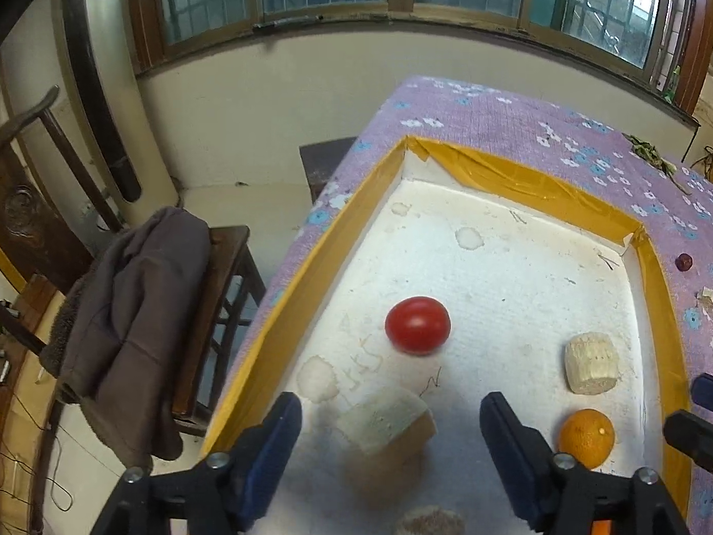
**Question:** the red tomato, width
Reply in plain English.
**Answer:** Something like 3.2 centimeters.

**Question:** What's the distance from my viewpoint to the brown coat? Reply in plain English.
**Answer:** Roughly 41.0 centimeters.

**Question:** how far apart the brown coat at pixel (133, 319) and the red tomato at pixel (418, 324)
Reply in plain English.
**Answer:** Roughly 52.3 centimeters in a straight line.

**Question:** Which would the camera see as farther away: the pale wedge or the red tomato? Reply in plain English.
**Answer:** The red tomato, by depth.

